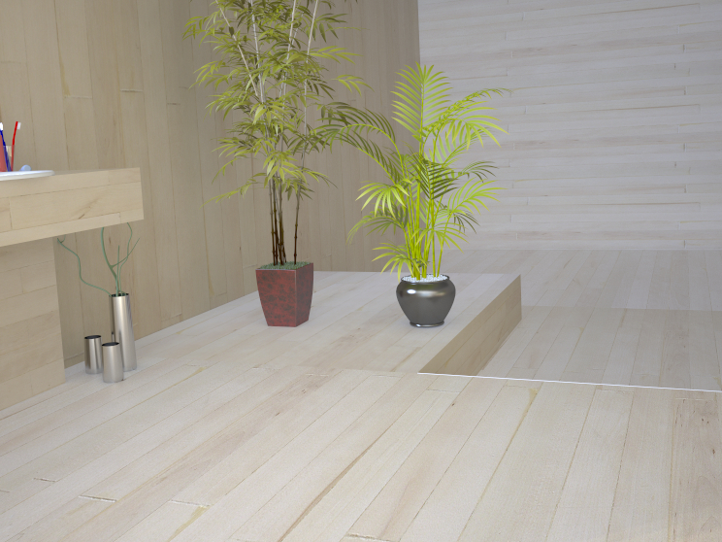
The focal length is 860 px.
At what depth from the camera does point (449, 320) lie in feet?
12.7

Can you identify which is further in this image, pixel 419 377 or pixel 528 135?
pixel 528 135

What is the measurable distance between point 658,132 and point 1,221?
6.11 metres

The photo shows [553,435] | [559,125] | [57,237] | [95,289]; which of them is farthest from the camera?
[559,125]

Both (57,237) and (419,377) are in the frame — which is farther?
(57,237)

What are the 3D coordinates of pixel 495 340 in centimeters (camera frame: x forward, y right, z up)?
(432, 67, -34)

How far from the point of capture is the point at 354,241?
20.6ft

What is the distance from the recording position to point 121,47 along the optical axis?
3.61 m

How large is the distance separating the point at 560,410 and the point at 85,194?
5.17 ft

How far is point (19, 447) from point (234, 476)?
0.72 m

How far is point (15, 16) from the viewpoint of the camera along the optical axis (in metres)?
3.02

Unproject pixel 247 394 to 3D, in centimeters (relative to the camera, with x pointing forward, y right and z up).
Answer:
(288, -38, -41)

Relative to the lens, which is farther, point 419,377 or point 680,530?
point 419,377

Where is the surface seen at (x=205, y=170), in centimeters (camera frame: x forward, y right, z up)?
(428, -78, 51)

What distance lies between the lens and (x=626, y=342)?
4.40 m

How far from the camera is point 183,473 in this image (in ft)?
7.31

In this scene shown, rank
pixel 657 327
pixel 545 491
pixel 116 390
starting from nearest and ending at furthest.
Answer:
pixel 545 491 → pixel 116 390 → pixel 657 327

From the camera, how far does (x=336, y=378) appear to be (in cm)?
303

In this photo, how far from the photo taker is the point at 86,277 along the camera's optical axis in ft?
11.2

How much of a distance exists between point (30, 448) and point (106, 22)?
6.15 feet

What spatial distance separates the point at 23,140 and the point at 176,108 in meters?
1.05

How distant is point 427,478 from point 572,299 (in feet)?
11.7

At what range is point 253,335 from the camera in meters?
3.74
